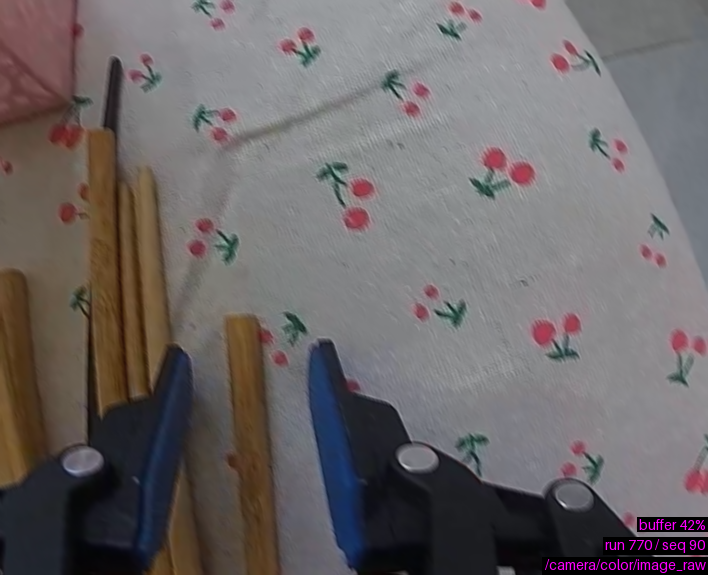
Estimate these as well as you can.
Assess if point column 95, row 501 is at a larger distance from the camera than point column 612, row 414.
No.

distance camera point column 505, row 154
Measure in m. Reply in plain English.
It's about 0.132 m away.

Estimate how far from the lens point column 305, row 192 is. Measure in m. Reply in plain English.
Estimated at 0.131 m.

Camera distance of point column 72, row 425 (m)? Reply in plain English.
Looks like 0.123 m.

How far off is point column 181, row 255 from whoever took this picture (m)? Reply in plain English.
The camera is 0.128 m from point column 181, row 255.

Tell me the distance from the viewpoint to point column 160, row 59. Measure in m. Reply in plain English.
Point column 160, row 59 sits about 0.135 m away.

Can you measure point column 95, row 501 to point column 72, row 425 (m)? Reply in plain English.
The distance is about 0.062 m.

